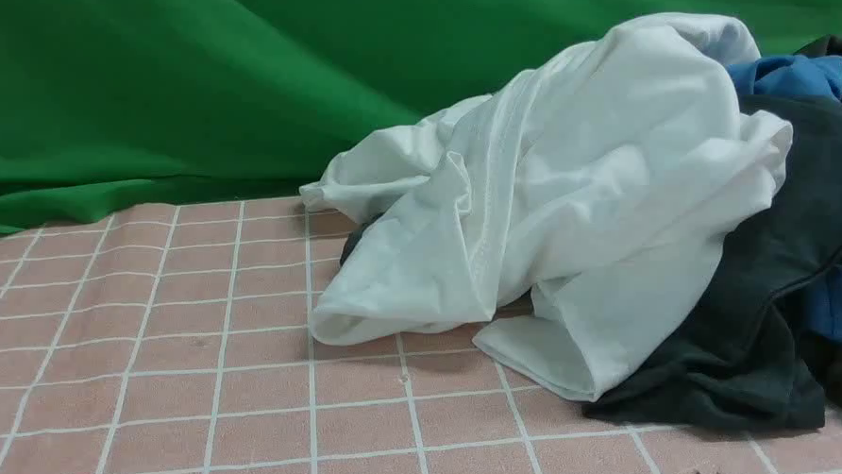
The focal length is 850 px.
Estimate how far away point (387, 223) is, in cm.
46.6
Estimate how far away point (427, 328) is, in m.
0.45
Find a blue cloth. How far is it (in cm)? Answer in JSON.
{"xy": [795, 75], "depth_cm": 44.8}
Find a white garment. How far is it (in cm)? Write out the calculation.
Location: (568, 188)
Edge pixels: (317, 338), (791, 132)
Size in pixels = √((791 - 317)² + (338 - 132)²) = 517 px
True size ≈ 24.1 cm
Depth = focal length · true size / size in pixels = 850 · 24.1 / 517 = 39.6 cm
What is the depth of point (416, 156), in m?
0.53
